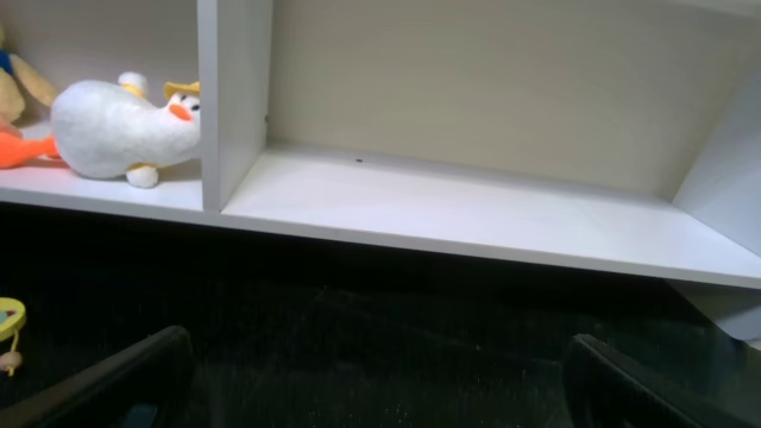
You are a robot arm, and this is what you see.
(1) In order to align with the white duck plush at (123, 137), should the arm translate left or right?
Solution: To center on the white duck plush at (123, 137), the arm must translate left.
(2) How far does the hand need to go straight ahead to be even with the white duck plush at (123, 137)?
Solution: Ignoring sideways offset, the white duck plush at (123, 137) is ahead of the fingertips along the gripper's pointing direction by 210 mm.
